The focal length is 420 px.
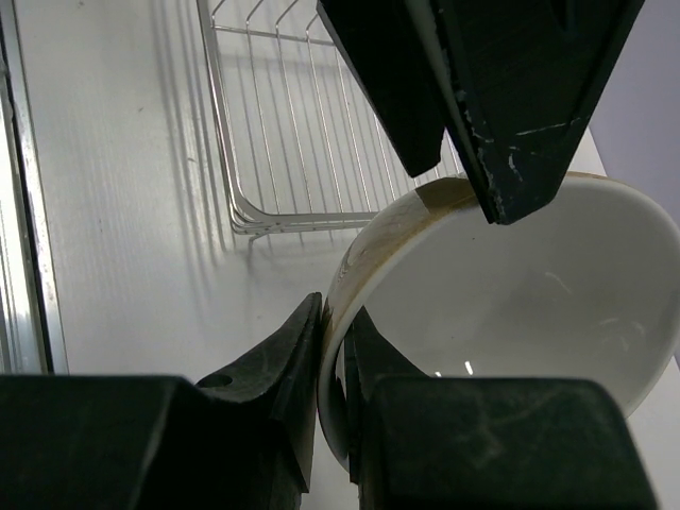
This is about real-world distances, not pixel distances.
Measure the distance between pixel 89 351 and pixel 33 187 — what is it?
0.13m

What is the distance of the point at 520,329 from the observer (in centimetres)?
16.8

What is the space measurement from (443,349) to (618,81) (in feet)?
2.00

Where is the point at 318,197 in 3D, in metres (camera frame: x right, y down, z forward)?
(-0.029, -0.053, 0.399)

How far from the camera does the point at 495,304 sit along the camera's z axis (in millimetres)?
168

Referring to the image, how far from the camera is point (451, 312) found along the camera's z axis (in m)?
0.17

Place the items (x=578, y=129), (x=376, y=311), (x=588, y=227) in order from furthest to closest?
1. (x=376, y=311)
2. (x=588, y=227)
3. (x=578, y=129)

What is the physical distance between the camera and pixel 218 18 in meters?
0.40

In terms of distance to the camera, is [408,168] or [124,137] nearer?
[408,168]

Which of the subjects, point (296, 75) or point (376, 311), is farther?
point (296, 75)

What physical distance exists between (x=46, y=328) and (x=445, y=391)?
333mm

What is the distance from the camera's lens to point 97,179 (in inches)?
12.69

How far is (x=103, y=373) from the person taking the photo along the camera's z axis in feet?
0.96

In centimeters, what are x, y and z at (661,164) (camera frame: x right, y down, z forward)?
(42.3, -12.0, 55.9)

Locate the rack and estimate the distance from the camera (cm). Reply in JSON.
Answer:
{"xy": [308, 138], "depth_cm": 41.1}

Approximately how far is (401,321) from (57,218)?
279 mm

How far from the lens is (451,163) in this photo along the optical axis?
48.0 cm

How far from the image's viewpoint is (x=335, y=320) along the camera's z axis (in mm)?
104
